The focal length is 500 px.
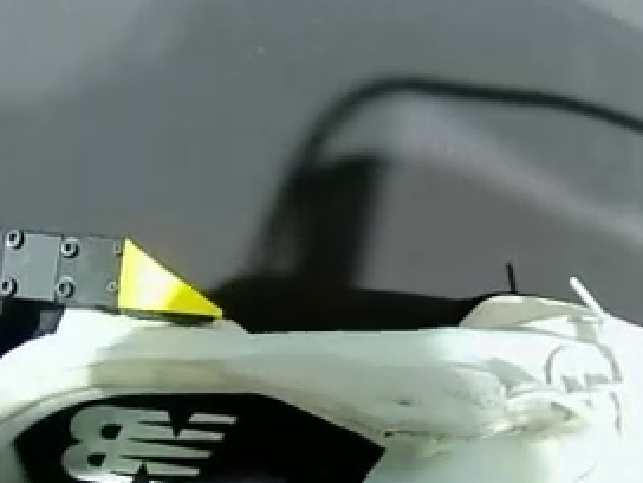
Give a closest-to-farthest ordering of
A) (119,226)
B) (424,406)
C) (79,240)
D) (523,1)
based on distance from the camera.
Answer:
(424,406), (79,240), (119,226), (523,1)

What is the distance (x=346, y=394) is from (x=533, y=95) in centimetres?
17.1

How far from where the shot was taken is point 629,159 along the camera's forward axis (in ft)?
0.711

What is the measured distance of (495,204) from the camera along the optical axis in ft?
0.679

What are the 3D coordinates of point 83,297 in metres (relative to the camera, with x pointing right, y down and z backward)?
(-0.076, 0.013, -0.144)

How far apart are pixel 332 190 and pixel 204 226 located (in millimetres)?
52

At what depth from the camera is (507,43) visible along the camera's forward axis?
21.8cm

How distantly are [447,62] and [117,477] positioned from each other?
0.207 meters

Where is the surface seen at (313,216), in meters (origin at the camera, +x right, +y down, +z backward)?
(-0.004, -0.010, -0.200)

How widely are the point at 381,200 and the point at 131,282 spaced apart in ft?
0.340

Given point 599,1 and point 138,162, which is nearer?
point 138,162

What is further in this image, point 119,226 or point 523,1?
point 523,1

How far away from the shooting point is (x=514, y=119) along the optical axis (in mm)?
213

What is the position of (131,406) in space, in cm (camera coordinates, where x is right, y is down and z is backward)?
(-6.1, 4.5, -14.0)

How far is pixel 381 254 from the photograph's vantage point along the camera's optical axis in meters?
0.200

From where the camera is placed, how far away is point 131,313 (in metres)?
0.147

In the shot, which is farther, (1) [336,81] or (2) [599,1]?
(2) [599,1]

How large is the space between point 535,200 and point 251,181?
12.2cm

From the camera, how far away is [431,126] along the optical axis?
0.685ft

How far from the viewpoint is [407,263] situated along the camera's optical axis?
0.201 meters

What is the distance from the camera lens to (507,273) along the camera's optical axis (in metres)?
0.204

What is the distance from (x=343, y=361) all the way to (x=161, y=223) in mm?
110

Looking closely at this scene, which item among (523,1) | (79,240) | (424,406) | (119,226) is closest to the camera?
(424,406)
